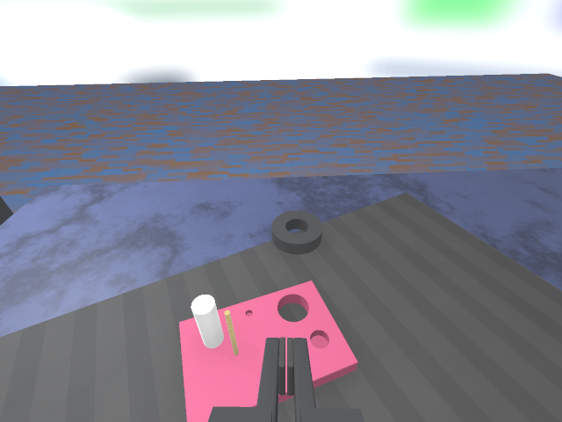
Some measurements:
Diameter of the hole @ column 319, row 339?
0.02 m.

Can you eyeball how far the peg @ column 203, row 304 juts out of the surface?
0.05 m.

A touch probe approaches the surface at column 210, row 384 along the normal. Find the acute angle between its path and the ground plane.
90°.

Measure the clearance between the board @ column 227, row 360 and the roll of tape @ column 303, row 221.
0.06 m.

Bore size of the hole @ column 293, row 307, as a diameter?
0.03 m.

